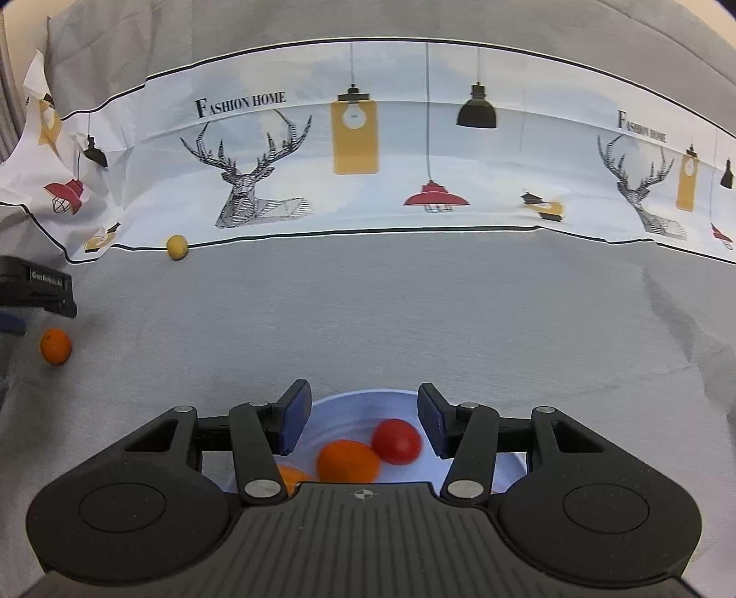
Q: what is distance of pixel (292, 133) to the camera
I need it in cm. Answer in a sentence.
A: From the lens, pixel (292, 133) is about 42.0 cm away.
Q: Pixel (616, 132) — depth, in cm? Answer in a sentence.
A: Relative to the camera, pixel (616, 132) sits at a depth of 37.2 cm.
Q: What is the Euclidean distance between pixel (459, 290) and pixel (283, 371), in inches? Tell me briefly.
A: Straight-line distance, pixel (459, 290) to pixel (283, 371): 6.8 in.
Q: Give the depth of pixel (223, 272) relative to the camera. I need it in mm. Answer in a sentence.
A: Relative to the camera, pixel (223, 272) sits at a depth of 336 mm.
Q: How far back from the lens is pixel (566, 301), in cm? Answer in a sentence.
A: The camera sees pixel (566, 301) at a depth of 29.9 cm.
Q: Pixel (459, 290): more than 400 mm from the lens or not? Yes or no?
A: No.
